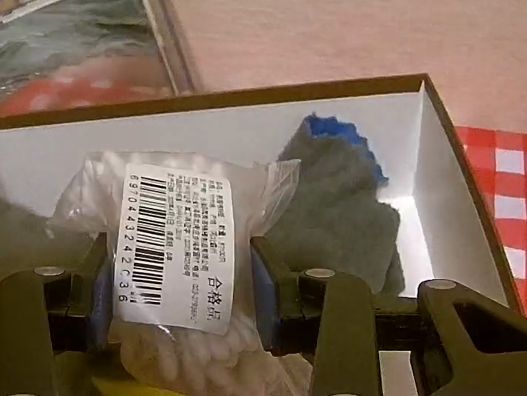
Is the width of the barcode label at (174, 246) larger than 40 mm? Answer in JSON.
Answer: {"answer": false}
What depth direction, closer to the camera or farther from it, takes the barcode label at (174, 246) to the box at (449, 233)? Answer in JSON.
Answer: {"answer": "farther"}
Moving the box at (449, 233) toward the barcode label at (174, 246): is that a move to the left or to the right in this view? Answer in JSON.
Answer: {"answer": "left"}
